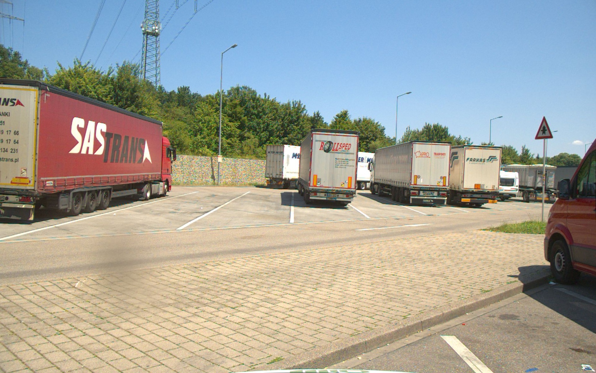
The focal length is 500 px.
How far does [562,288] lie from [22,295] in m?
7.41

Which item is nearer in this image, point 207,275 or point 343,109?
point 207,275

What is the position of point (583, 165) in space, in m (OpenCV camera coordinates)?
(4.28, -0.26, 7.65)

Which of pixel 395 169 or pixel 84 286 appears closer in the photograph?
pixel 84 286

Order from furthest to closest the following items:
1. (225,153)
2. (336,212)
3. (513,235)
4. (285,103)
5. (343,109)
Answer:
(343,109) → (285,103) → (225,153) → (336,212) → (513,235)

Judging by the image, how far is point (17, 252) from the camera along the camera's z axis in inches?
402

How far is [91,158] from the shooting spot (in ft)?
60.4

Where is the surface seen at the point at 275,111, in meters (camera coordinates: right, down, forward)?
(-3.32, -8.22, 60.43)

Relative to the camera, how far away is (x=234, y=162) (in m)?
50.3

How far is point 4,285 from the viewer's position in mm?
6812

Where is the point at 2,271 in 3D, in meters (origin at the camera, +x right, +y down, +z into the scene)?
(-4.70, 1.32, 7.85)

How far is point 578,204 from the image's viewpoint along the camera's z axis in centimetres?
773

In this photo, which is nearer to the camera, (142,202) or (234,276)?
(234,276)

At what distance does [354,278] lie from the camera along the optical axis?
7.43 meters

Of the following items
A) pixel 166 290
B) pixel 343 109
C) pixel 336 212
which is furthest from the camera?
pixel 343 109

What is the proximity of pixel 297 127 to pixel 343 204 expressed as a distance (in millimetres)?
31564

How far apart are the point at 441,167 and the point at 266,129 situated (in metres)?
29.2

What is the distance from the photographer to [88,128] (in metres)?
18.1

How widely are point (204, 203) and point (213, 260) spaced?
1712 centimetres

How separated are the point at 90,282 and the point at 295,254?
12.7 feet

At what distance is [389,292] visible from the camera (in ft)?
21.6

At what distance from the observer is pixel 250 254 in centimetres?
1009

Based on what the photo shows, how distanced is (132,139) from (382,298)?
19178mm
